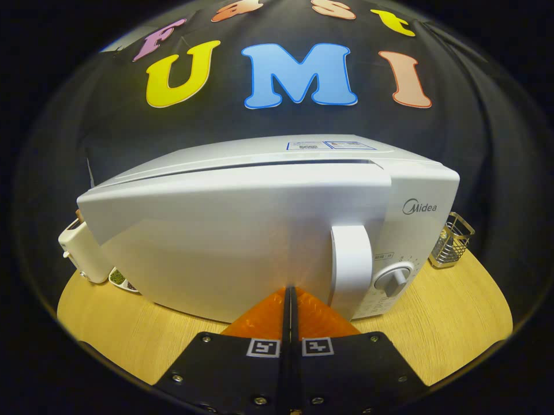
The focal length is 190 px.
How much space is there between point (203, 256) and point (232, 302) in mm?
75

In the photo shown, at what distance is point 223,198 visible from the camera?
0.104m

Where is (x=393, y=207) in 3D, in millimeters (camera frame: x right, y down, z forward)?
(73, -1, 102)

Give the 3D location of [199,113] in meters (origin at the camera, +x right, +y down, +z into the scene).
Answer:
(-0.246, -0.333, 0.482)

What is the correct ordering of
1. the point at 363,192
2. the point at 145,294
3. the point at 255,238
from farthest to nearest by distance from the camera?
the point at 145,294
the point at 255,238
the point at 363,192

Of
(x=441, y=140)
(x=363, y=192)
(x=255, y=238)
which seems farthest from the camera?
(x=441, y=140)

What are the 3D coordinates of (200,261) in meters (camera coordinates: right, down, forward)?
(-0.061, 0.048, 0.135)

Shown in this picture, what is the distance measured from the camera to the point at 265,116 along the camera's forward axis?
484 millimetres

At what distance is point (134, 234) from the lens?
5.27 inches

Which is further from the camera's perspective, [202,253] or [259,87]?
[259,87]

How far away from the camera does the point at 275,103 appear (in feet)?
1.522

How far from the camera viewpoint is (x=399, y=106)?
1.375 feet

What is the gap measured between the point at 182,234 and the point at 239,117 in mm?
490

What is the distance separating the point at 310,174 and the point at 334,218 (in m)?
0.032

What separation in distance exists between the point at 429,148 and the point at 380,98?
0.256m

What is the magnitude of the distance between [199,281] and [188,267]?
22 mm

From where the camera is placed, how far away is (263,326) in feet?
0.274

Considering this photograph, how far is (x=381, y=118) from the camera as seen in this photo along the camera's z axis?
1.477ft

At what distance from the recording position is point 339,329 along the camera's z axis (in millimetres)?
76

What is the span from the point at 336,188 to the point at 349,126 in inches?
19.53

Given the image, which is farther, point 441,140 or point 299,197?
point 441,140

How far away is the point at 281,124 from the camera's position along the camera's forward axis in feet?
1.616
